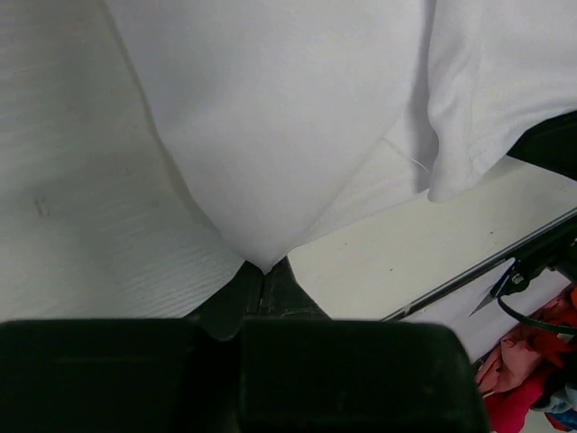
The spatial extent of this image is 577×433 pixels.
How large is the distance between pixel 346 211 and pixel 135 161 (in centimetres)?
9.4

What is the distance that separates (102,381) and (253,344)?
0.046 ft

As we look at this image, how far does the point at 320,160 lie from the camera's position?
0.135m

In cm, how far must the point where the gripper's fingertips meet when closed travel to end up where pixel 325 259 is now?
5.0

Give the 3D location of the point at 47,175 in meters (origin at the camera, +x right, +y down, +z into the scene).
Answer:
(-0.064, -0.012, 0.096)

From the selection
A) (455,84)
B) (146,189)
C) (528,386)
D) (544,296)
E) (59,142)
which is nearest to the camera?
(59,142)

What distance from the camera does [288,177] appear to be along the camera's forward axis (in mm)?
133

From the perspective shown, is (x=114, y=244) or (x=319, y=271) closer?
(x=114, y=244)

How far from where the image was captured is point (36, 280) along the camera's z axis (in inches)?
4.52

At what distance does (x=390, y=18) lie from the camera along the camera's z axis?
0.115m

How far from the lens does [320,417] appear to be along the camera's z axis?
2.9 cm

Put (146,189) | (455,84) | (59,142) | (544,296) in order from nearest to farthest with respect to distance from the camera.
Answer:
1. (59,142)
2. (146,189)
3. (455,84)
4. (544,296)

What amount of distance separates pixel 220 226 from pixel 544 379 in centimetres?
80.5

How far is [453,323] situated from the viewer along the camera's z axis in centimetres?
39.9

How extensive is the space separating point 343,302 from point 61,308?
16.1cm

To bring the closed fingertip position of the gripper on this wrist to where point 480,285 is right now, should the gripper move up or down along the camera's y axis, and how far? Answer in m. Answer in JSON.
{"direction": "down", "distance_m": 0.048}

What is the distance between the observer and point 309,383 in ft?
0.102

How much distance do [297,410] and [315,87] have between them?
10.6 cm

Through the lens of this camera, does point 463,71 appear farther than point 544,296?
No

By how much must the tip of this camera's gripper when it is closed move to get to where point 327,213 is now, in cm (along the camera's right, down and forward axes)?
(2.6, -2.0, 0.6)

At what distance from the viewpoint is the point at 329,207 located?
0.502 feet

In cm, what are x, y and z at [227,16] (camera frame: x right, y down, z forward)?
(-1.4, -5.3, 9.2)

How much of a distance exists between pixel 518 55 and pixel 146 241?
168mm

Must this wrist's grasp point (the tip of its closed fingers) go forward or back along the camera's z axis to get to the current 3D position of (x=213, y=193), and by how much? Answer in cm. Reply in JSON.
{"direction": "back", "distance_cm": 2.4}

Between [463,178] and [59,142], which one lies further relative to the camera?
[463,178]

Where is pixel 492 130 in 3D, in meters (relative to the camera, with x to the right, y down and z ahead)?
(0.097, -0.041, 0.161)

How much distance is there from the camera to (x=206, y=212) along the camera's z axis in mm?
130
